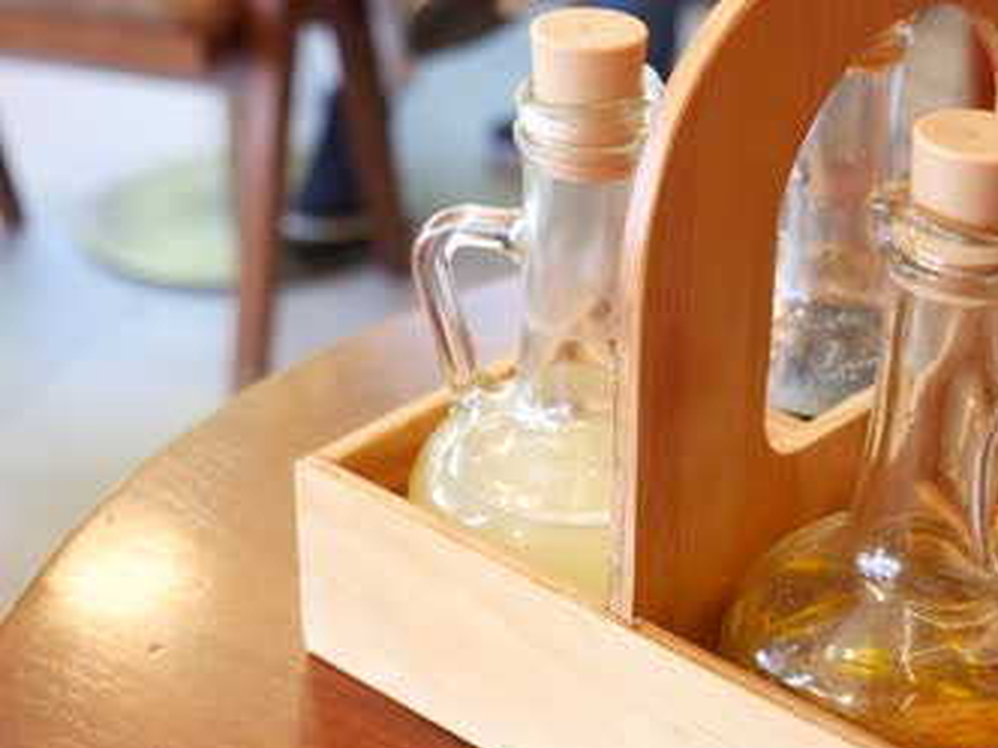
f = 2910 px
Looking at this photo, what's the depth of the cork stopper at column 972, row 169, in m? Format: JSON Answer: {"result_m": 0.660}
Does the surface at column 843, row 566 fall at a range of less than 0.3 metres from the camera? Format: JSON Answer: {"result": false}
